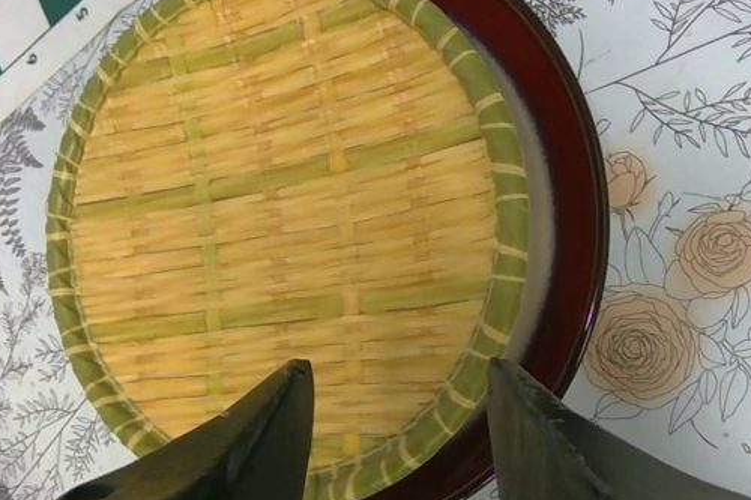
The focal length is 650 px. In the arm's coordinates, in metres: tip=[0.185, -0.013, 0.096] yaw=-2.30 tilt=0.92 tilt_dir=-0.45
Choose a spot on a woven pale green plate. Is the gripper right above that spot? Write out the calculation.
Woven pale green plate: pixel (286, 215)
Going straight down, the gripper lands at: (453, 357)
Error right in the picture ≈ -0.061 m
Error up in the picture ≈ 0.046 m
Picture right, in the arm's axes = (cos(yaw), sin(yaw)) = (cos(-2.30), sin(-2.30)) = (-0.666, -0.746)
Picture up, in the arm's axes = (-sin(yaw), cos(yaw)) = (0.746, -0.666)
Move = error right × picture right + error up × picture up = -0.061 × (-0.666, -0.746) + 0.046 × (0.746, -0.666) = (0.075, 0.015) m
Goal = tip + move = (0.185, -0.013) + (0.075, 0.015) = (0.260, 0.002) m
Distance to move = √(0.075² + 0.015²) = 0.076 m
Lined up (within 0.02 m)? 0.076 ≥ 0.02, so no
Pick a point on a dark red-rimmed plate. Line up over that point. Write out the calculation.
Dark red-rimmed plate: pixel (564, 153)
Going straight down, the gripper lands at: (453, 357)
Error right in the picture ≈ 0.032 m
Error up in the picture ≈ 0.058 m
Picture right, in the arm's axes = (cos(yaw), sin(yaw)) = (cos(-2.30), sin(-2.30)) = (-0.666, -0.746)
Picture up, in the arm's axes = (-sin(yaw), cos(yaw)) = (0.746, -0.666)
Move = error right × picture right + error up × picture up = 0.032 × (-0.666, -0.746) + 0.058 × (0.746, -0.666) = (0.022, -0.062) m
Goal = tip + move = (0.185, -0.013) + (0.022, -0.062) = (0.207, -0.075) m
Distance to move = √(0.022² + (-0.062)²) = 0.066 m
Lined up to begin with (within 0.02 m)? 0.066 ≥ 0.02, so no
